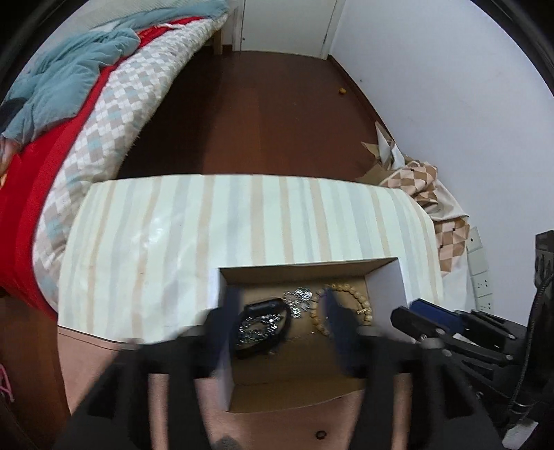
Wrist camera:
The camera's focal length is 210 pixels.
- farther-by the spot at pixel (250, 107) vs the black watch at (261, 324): 0.814 m.
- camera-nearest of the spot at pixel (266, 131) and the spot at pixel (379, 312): The spot at pixel (379, 312).
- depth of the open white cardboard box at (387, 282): 0.201 m.
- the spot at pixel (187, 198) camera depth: 0.253 m.
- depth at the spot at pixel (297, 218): 0.265 m.
